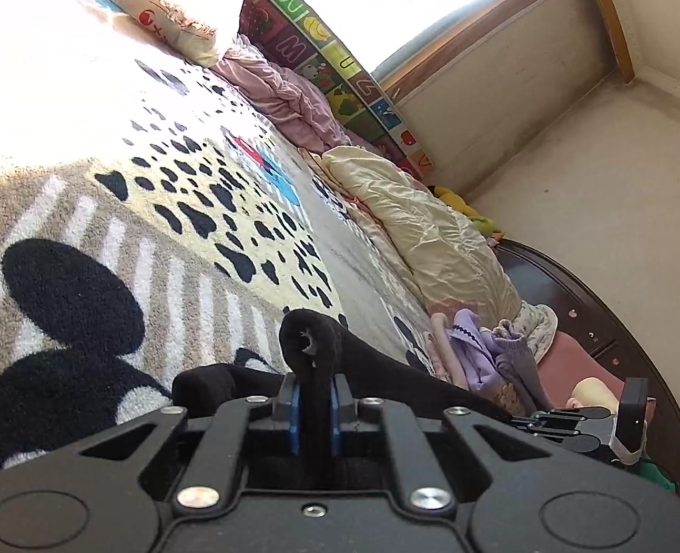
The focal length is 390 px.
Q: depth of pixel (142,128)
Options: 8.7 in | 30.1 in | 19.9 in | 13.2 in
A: 13.2 in
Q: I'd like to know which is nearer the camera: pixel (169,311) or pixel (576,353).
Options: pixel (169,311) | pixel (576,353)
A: pixel (169,311)
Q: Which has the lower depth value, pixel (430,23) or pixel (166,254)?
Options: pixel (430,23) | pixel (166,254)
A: pixel (166,254)
